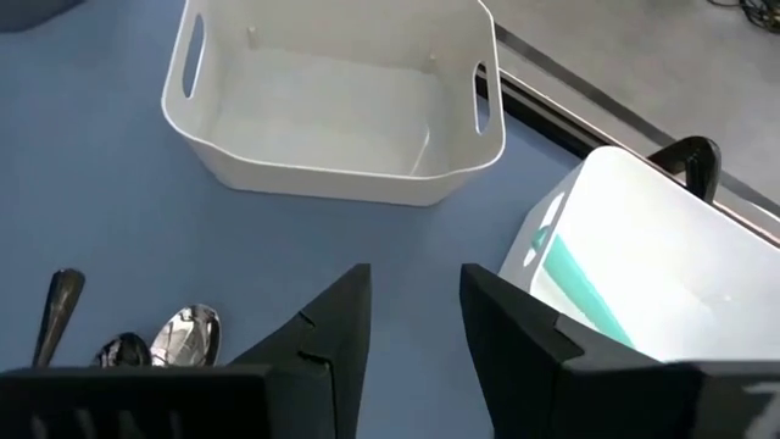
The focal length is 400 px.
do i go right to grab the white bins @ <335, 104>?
Nope
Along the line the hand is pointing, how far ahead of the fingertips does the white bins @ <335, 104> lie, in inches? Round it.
9
